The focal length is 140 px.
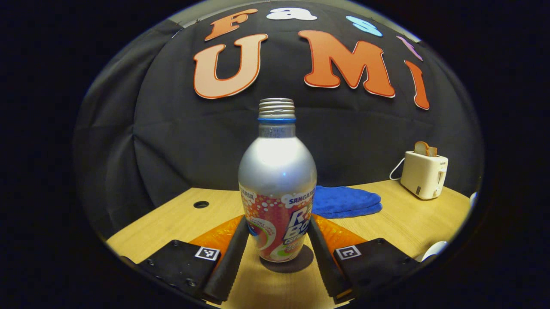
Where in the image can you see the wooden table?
[408, 219]

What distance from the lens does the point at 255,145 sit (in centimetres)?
8.3

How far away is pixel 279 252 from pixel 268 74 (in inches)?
18.80

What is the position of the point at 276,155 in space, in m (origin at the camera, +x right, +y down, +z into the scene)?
(0.001, 0.000, 0.076)

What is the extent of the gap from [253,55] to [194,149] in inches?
17.14

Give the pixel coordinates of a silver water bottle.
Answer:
(277,188)

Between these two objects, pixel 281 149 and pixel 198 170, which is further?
pixel 198 170

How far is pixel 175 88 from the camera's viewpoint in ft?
1.244

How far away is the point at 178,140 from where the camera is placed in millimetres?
429

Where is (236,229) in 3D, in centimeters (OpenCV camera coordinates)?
(-3.1, 6.7, 9.4)

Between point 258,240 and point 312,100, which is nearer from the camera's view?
point 258,240

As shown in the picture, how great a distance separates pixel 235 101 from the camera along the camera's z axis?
1.275 feet

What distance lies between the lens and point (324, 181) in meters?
0.479

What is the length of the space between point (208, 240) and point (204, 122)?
0.436 m

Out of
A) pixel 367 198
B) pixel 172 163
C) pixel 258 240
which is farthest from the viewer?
pixel 172 163

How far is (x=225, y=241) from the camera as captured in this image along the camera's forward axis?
7.5 centimetres

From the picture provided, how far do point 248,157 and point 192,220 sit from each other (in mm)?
404

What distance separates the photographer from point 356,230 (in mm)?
254

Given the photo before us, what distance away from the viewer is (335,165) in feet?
1.499
